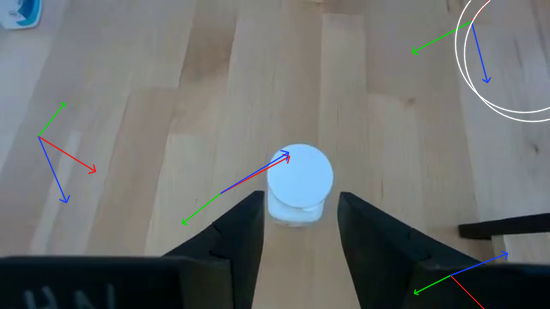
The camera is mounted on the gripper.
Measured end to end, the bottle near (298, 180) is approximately 5.4 centimetres.
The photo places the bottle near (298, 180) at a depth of 16.2 centimetres.
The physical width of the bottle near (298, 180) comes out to 3.8 centimetres.
